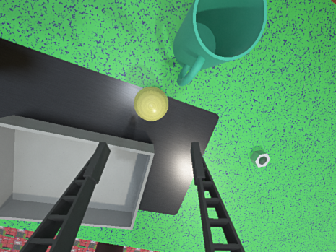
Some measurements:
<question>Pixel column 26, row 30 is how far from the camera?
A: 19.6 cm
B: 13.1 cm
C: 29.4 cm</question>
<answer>A</answer>
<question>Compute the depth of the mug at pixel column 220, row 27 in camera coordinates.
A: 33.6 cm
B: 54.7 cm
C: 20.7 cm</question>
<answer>C</answer>
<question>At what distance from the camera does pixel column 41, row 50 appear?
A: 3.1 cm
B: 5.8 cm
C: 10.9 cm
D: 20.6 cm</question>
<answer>D</answer>
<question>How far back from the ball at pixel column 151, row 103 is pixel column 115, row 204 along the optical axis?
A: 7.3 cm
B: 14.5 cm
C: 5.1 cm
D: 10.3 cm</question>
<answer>D</answer>
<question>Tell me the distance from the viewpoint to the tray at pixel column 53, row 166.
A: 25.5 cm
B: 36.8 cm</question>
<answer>A</answer>
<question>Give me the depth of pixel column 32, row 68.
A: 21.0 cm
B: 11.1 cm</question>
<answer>A</answer>
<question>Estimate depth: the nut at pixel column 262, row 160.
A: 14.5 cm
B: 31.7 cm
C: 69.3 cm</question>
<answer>B</answer>
